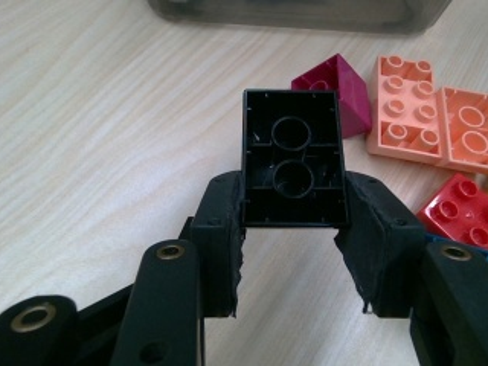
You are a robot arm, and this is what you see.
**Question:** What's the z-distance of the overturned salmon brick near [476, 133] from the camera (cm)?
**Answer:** I'd say 16.5 cm.

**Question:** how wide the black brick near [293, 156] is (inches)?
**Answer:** Best guess: 1.2 in.

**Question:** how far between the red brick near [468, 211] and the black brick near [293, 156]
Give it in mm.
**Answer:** Looks like 96 mm.

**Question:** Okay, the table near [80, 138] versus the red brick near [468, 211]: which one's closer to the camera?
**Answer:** The red brick is the nearer one.

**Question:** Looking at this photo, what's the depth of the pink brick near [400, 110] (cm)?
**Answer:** 16.7 cm or so.

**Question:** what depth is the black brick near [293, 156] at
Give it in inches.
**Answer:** The black brick near [293, 156] sits about 4.0 in away.

